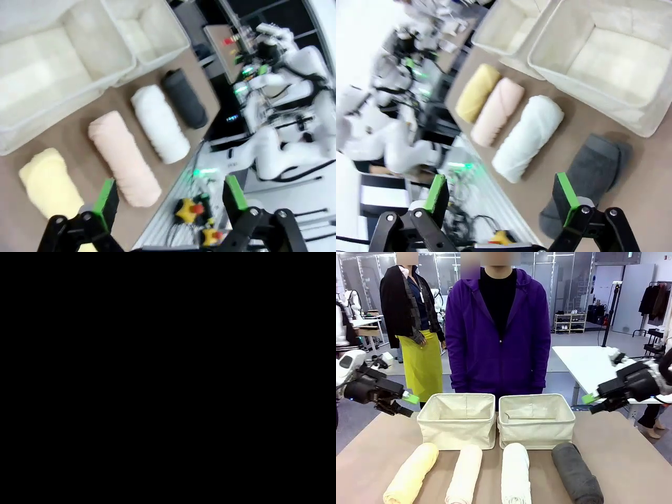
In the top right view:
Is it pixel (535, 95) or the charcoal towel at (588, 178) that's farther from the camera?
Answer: pixel (535, 95)
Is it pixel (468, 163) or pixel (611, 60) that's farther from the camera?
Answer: pixel (468, 163)
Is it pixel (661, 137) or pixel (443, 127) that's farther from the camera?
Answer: pixel (443, 127)
